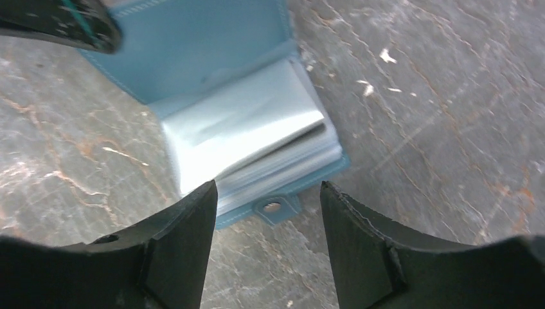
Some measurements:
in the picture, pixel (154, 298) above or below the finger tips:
Below
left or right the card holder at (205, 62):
Left
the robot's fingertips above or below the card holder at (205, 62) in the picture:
Below
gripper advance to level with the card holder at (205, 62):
6.2 cm
